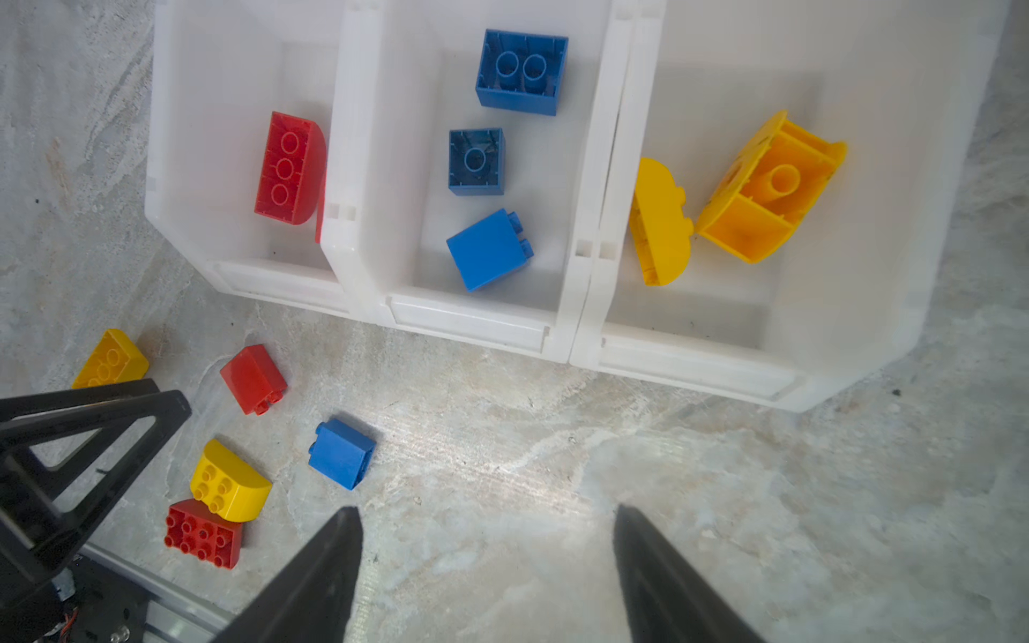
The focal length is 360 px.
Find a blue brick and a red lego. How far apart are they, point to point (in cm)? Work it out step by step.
Blue brick: at (341, 449), depth ≈ 25.9 cm
Red lego: at (201, 532), depth ≈ 28.3 cm
Gap in the image plane ≈ 13.8 cm
Depth gap = 28.3 - 25.9 = 2.4 cm
Straight-line distance = √(gap in the image plane² + depth gap²) = √(13.8² + 2.4²) = 14.0 cm
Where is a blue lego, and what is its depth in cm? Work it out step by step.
Location: (523, 59)
Edge pixels: (480, 65), (561, 77)
Apparent span = √((561 - 480)² + (77 - 65)²) = 82 px
Physical span ≈ 4.7 cm
Distance from the camera = focal length · physical span / apparent span = 360 · 4.7 / 82 = 20.6 cm
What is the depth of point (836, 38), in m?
0.172
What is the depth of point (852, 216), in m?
0.160
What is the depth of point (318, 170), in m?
0.251
